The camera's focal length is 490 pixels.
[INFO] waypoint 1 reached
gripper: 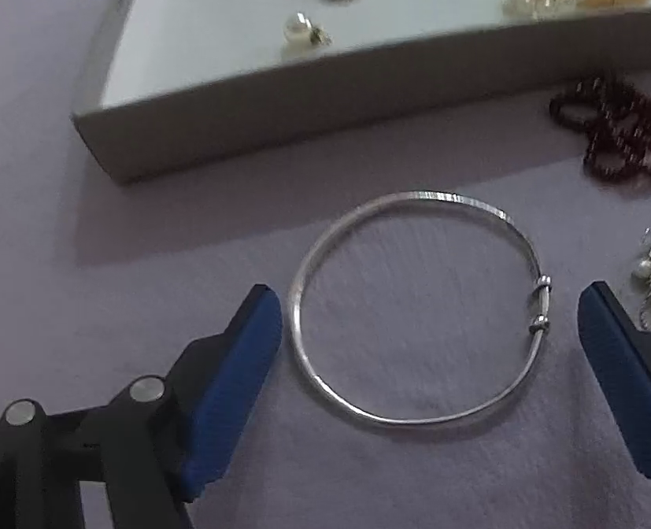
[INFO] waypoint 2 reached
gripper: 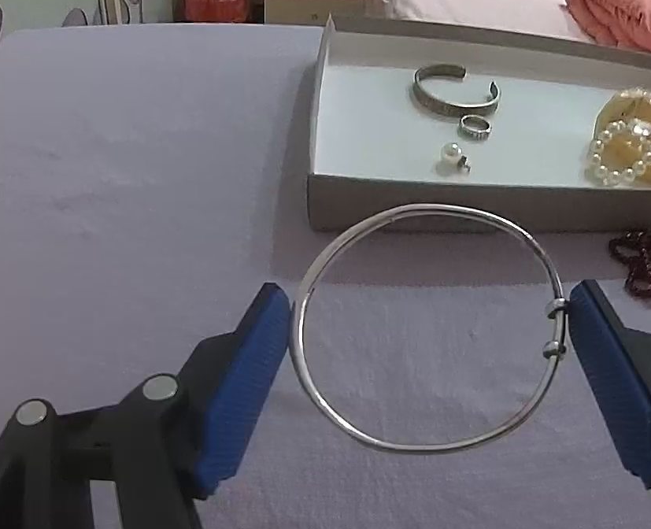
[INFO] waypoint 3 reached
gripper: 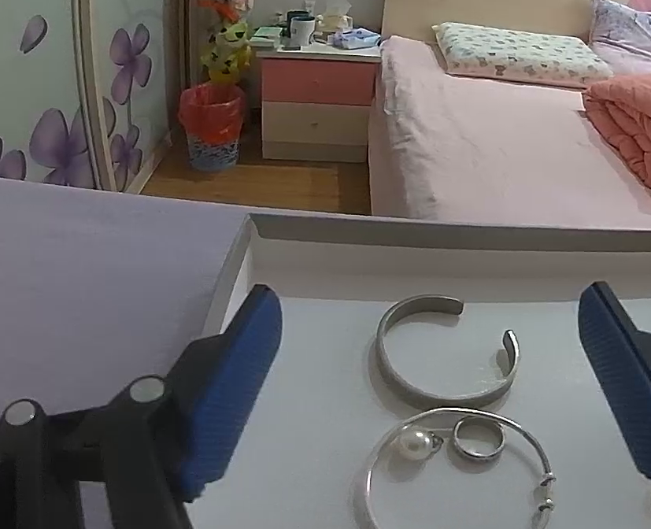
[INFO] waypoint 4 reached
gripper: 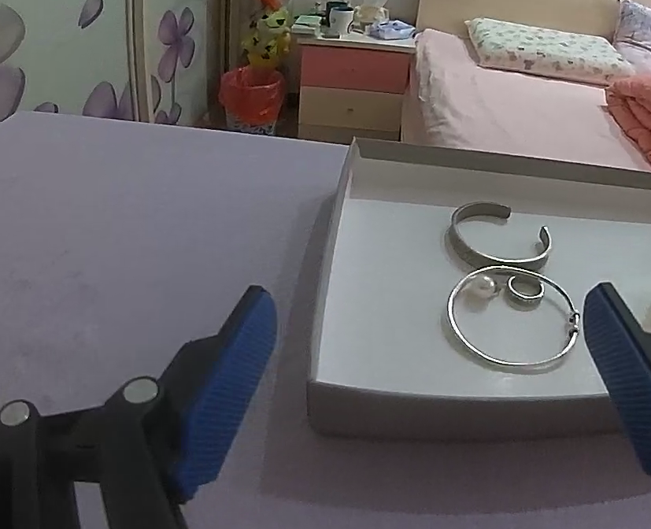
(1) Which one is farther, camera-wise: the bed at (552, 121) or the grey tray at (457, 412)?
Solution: That's the bed.
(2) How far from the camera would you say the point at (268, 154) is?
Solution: Estimated at 377 millimeters.
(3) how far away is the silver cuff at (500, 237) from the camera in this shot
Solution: Looks like 298 millimeters.
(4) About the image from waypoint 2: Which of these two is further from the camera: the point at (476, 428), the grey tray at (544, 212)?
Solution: The grey tray at (544, 212) is the farther one.
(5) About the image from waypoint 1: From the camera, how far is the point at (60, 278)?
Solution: Somewhere near 155 millimeters.
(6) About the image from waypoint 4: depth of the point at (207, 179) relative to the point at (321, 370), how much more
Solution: That's about 129 millimeters.
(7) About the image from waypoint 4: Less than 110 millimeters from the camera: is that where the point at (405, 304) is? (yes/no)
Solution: no
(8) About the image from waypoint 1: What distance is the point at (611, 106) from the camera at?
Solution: It's roughly 144 millimeters from the lens.
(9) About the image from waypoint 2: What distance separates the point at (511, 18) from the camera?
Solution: Roughly 1216 millimeters.
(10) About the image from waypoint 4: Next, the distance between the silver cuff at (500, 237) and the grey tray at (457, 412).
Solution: Around 161 millimeters, point to point.
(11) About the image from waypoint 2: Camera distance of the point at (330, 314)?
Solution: About 214 millimeters from the camera.
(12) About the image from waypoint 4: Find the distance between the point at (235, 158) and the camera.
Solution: The camera is 372 millimeters from the point at (235, 158).
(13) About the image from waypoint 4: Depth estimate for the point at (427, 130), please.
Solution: Roughly 1316 millimeters from the viewpoint.
